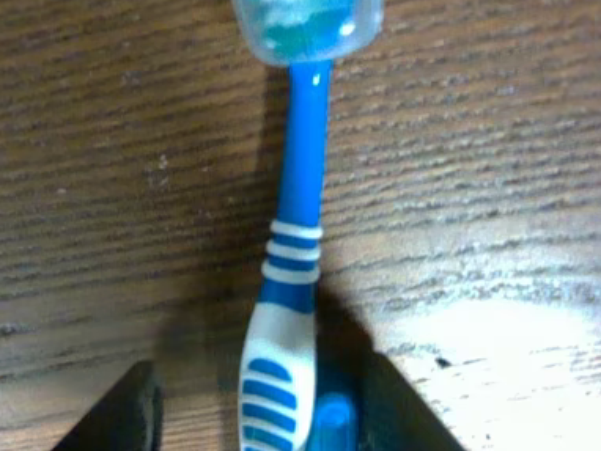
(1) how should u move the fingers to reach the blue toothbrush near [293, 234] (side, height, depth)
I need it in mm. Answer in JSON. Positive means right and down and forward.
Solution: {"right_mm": 9, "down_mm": -31, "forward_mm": 3}
